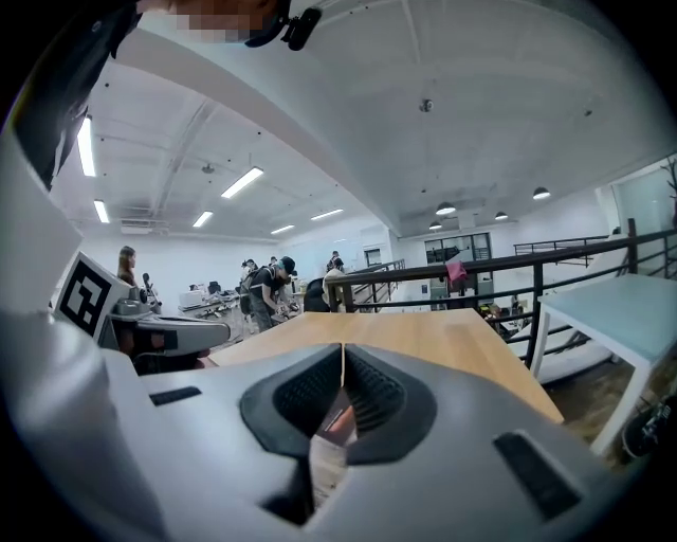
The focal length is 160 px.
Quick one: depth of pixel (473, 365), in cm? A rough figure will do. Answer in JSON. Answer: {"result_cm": 35}
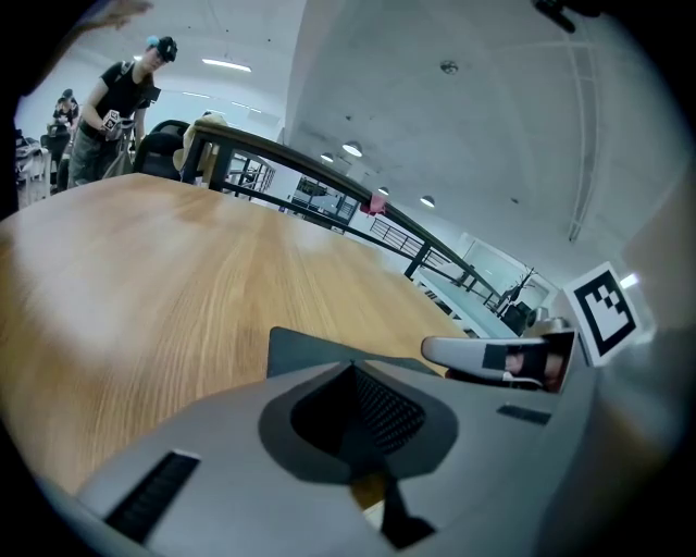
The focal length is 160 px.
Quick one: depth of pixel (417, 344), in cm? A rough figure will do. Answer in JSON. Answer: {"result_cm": 25}
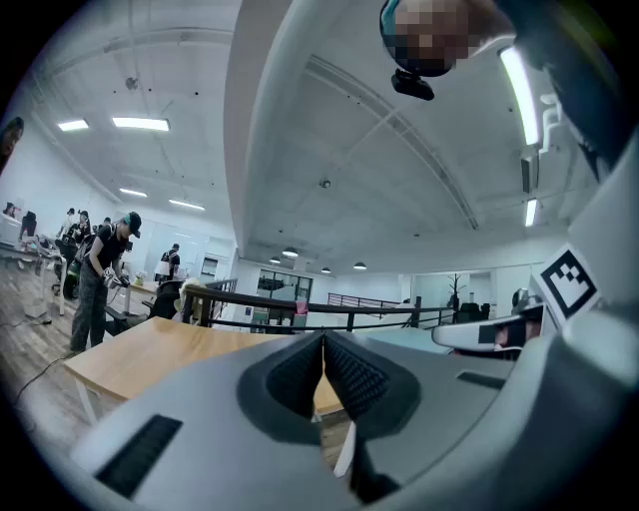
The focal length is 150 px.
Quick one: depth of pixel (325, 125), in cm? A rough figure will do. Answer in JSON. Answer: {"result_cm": 206}
